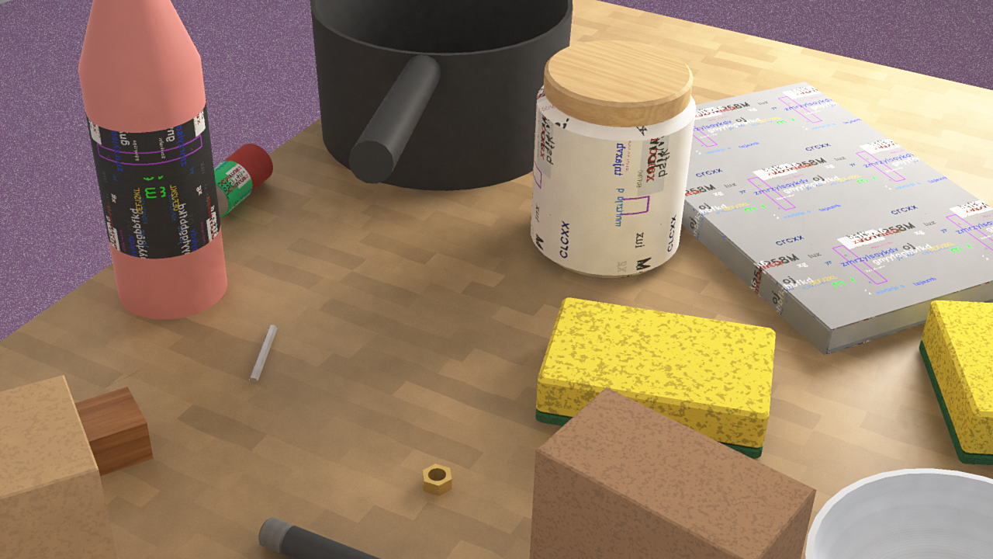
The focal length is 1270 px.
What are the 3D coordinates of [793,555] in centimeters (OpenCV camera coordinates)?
(11.1, 10.4, 47.8)

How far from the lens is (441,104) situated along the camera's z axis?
776mm

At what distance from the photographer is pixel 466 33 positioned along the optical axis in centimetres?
92.4

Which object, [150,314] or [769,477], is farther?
[150,314]

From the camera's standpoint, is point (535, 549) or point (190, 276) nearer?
point (535, 549)

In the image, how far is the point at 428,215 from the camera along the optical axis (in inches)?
31.04

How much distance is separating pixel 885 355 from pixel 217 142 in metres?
2.036

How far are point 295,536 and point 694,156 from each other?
0.396 meters

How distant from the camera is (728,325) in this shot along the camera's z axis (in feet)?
2.150

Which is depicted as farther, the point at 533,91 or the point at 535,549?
the point at 533,91

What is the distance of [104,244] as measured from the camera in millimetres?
2233

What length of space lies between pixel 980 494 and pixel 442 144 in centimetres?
38.2

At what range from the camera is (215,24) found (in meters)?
3.010

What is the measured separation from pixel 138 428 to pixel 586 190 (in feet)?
0.882

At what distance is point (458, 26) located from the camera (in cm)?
92.2

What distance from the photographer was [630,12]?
3.461 ft

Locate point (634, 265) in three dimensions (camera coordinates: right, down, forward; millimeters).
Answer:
(79, -8, 728)

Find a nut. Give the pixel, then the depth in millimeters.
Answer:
(437, 473), 596 millimeters

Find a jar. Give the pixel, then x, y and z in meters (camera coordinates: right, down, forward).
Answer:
[611, 157], at (0.062, -0.065, 0.685)
